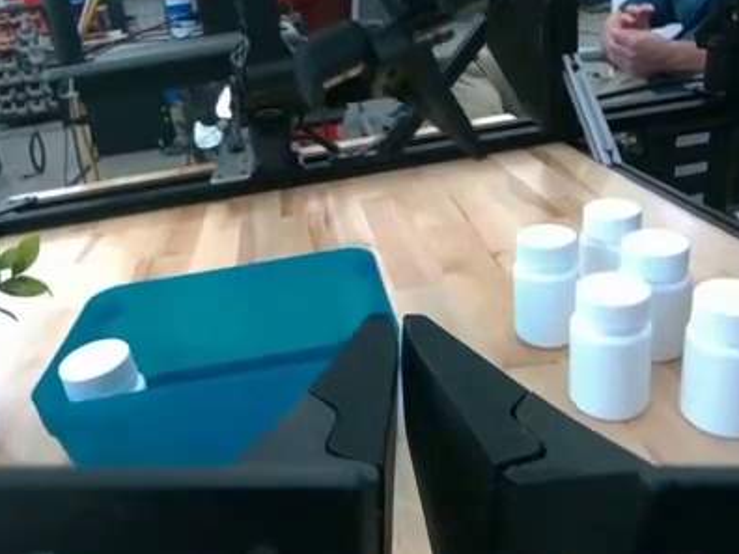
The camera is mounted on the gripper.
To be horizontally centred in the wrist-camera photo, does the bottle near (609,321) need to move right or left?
Left
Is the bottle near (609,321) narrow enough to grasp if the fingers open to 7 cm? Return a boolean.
True
